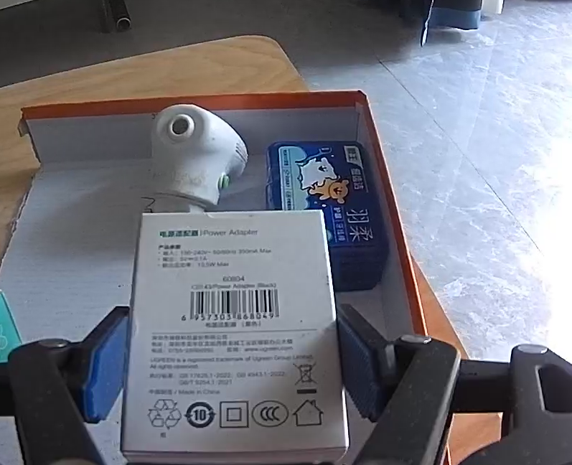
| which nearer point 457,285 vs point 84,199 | Point 84,199 |
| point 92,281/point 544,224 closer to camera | Point 92,281 |
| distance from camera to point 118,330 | 4.7 in |
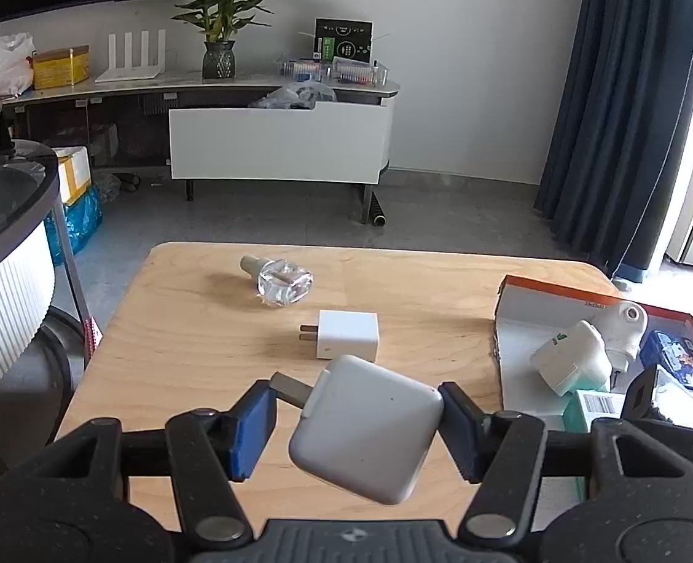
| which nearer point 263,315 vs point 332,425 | Point 332,425 |
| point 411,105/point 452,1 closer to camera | Point 452,1 |
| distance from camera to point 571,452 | 3.4 in |
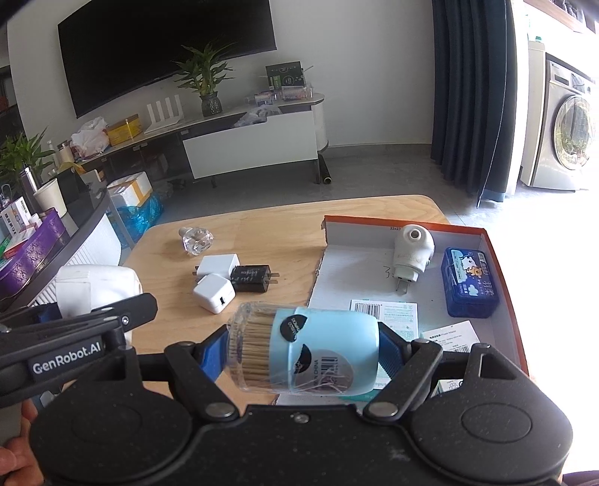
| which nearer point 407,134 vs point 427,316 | Point 427,316 |
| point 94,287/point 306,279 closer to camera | Point 94,287 |
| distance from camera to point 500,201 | 41.3 in |
